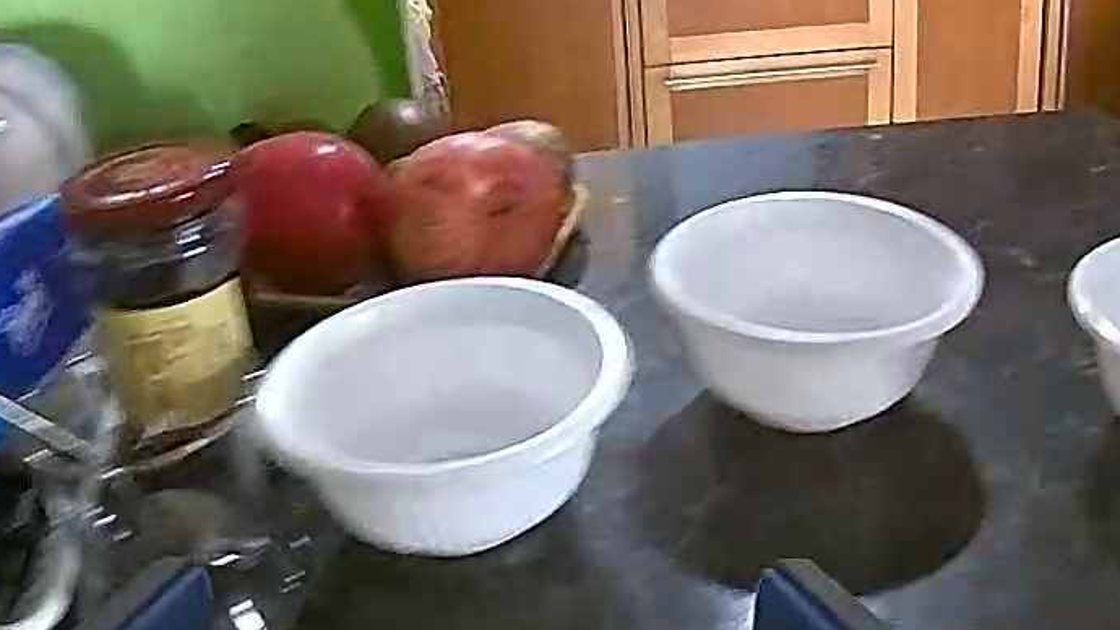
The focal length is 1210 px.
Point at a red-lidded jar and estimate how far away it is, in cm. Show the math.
Position in the image: (153, 220)
Edges: (139, 150), (204, 426)
Span in pixels = √((204 - 139)² + (426 - 150)²) = 284 px
True span ≈ 9.7 cm
Distance from the camera = focal length × true span / span in pixels = 1210 × 9.7 / 284 = 41.3 cm
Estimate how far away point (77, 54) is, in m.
0.63
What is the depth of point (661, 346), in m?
0.49
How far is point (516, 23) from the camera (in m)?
2.46
